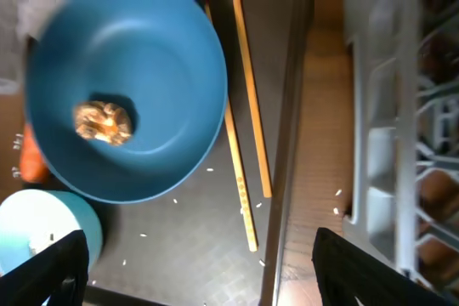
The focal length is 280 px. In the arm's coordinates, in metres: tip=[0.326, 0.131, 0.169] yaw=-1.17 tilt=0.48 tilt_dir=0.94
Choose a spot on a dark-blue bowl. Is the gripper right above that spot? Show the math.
Dark-blue bowl: at (129, 52)
Spot straight below the gripper: (251, 184)
Error right in the image ≈ -0.126 m
Error up in the image ≈ 0.134 m
Image right, in the arm's axes = (cos(yaw), sin(yaw)) = (cos(-1.17), sin(-1.17)) = (0.390, -0.921)
Image up, in the arm's axes = (-sin(yaw), cos(yaw)) = (0.921, 0.390)
Move = error right × image right + error up × image up = -0.126 × (0.390, -0.921) + 0.134 × (0.921, 0.390) = (0.074, 0.168) m
Goal = tip + move = (0.326, 0.131) + (0.074, 0.168) = (0.400, 0.299) m
Length of the move = √(0.074² + 0.168²) = 0.184 m
Lined up (within 0.02 m)? 0.184 ≥ 0.02, so no
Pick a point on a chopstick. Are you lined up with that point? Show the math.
Chopstick: at (246, 65)
Spot straight below the gripper: (251, 184)
Error right in the image ≈ -0.005 m
Error up in the image ≈ 0.113 m
Image right, in the arm's axes = (cos(yaw), sin(yaw)) = (cos(-1.17), sin(-1.17)) = (0.390, -0.921)
Image up, in the arm's axes = (-sin(yaw), cos(yaw)) = (0.921, 0.390)
Move = error right × image right + error up × image up = -0.005 × (0.390, -0.921) + 0.113 × (0.921, 0.390) = (0.102, 0.049) m
Goal = tip + move = (0.326, 0.131) + (0.102, 0.049) = (0.428, 0.180) m
Length of the move = √(0.102² + 0.049²) = 0.113 m
Lined up (within 0.02 m)? 0.113 ≥ 0.02, so no
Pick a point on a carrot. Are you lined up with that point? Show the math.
Carrot: at (34, 171)
Spot straight below the gripper: (251, 184)
Error right in the image ≈ -0.235 m
Error up in the image ≈ 0.007 m
Image right, in the arm's axes = (cos(yaw), sin(yaw)) = (cos(-1.17), sin(-1.17)) = (0.390, -0.921)
Image up, in the arm's axes = (-sin(yaw), cos(yaw)) = (0.921, 0.390)
Move = error right × image right + error up × image up = -0.235 × (0.390, -0.921) + 0.007 × (0.921, 0.390) = (-0.085, 0.219) m
Goal = tip + move = (0.326, 0.131) + (-0.085, 0.219) = (0.241, 0.350) m
Length of the move = √((-0.085)² + 0.219²) = 0.235 m
Lined up (within 0.02 m)? 0.235 ≥ 0.02, so no
